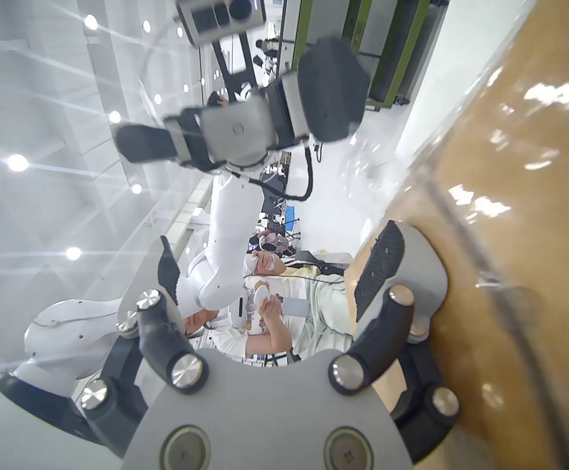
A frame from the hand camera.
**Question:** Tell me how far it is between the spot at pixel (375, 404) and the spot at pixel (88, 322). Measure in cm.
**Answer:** 46.9 cm

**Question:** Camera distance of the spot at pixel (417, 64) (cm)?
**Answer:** 121.4 cm

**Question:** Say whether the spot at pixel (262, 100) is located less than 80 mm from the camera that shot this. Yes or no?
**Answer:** No

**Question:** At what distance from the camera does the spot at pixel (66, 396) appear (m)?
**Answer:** 0.309 m

